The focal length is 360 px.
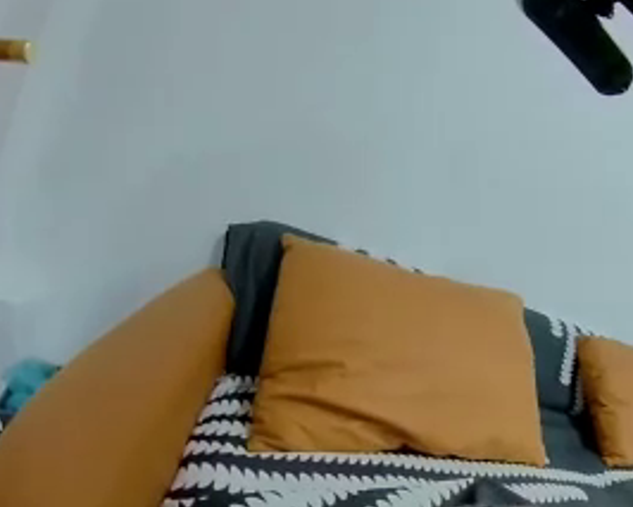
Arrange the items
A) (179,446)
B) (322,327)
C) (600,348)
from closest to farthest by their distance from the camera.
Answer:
1. (179,446)
2. (322,327)
3. (600,348)

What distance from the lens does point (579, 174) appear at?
811mm

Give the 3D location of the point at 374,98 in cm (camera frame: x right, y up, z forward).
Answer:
(10.8, 34.3, 80.1)

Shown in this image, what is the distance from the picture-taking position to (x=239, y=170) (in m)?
0.819

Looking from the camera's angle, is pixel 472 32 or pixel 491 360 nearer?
pixel 491 360

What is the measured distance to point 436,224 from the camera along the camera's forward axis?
32.76 inches

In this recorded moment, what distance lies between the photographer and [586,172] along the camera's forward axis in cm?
81.1

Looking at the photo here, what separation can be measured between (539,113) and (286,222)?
674mm

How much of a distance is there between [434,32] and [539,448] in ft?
3.114

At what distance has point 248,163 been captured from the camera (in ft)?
2.683

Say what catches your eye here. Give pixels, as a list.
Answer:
- sofa (86, 448)

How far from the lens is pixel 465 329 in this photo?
2.044ft

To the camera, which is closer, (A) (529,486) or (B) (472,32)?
(A) (529,486)

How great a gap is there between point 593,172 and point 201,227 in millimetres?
1004

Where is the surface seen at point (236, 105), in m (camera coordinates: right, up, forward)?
(-0.176, 0.303, 0.804)

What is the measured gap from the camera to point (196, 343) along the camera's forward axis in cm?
47.3

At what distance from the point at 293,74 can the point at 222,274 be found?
0.430 m

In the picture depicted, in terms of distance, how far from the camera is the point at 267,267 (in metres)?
0.731
